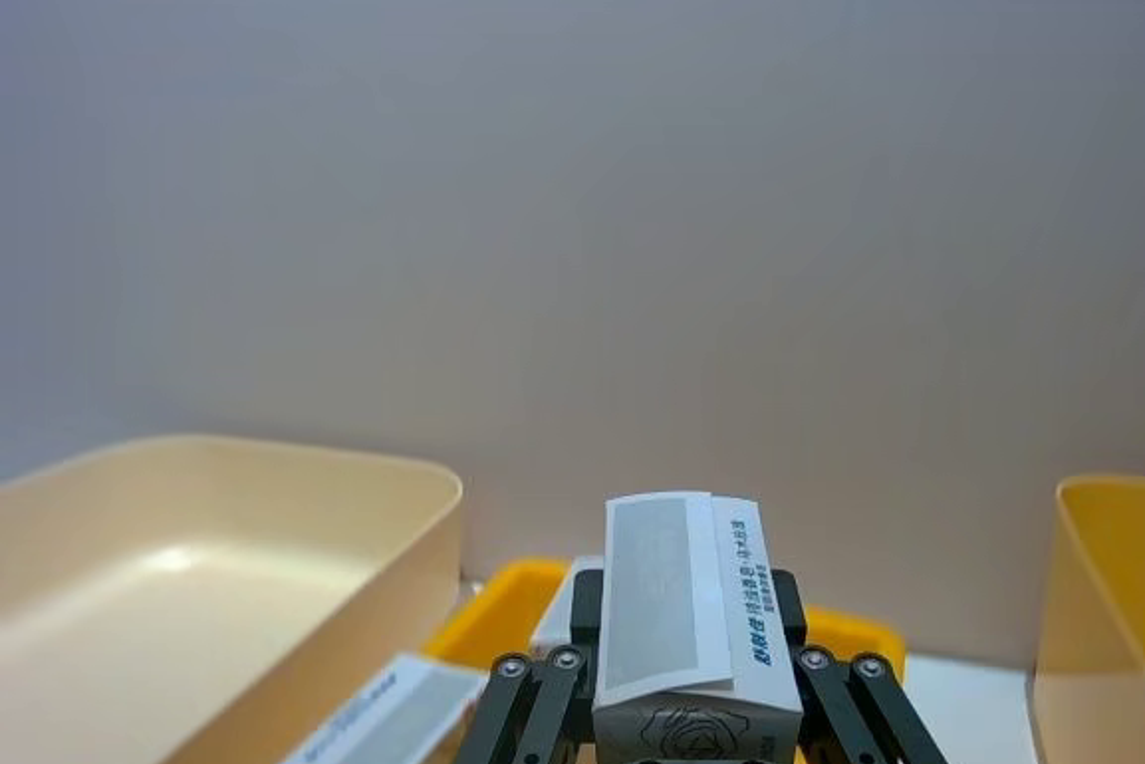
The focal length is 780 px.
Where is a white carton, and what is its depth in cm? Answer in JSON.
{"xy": [695, 683], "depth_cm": 13.1}
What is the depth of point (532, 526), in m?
0.470
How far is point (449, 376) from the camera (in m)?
0.451
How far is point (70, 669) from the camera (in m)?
0.397
